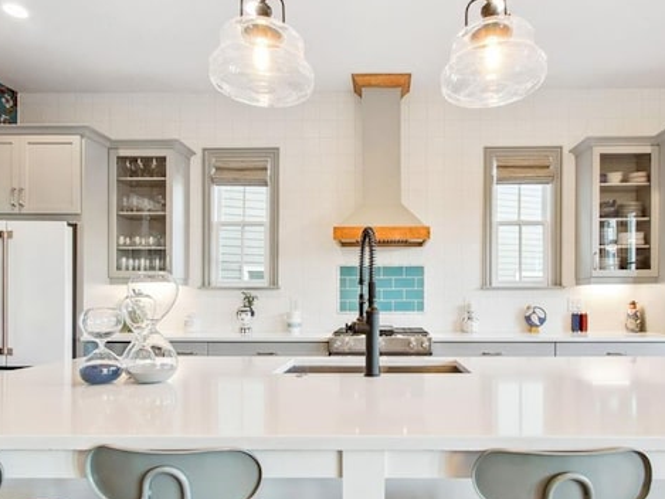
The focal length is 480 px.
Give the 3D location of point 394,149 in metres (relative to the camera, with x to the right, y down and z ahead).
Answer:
(0.51, -0.81, 3.86)

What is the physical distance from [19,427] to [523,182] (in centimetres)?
375

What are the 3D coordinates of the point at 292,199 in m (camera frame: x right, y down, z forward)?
(-0.33, -0.42, 4.09)

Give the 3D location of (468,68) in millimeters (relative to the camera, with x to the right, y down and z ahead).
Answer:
(490, -647, 1699)

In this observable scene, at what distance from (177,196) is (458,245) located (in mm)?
2337

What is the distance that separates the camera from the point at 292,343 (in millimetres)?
3561

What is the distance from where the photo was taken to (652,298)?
142 inches

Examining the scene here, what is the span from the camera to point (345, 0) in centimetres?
276

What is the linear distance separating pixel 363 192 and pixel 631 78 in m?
2.30

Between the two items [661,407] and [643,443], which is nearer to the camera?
[643,443]

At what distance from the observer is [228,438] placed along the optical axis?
108 cm

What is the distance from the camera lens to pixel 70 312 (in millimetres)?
3460

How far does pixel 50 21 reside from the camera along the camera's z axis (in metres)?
3.13

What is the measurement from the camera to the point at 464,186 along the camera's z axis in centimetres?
397

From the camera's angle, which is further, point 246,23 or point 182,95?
point 182,95

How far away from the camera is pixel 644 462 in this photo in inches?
37.8

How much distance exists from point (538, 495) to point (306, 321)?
10.3 ft

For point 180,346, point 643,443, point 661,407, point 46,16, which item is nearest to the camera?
point 643,443

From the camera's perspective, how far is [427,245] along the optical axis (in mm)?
3986

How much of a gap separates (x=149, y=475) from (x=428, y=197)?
3329 millimetres

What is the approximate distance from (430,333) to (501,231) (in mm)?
1047

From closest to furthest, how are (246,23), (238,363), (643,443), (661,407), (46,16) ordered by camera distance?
1. (643,443)
2. (661,407)
3. (246,23)
4. (238,363)
5. (46,16)
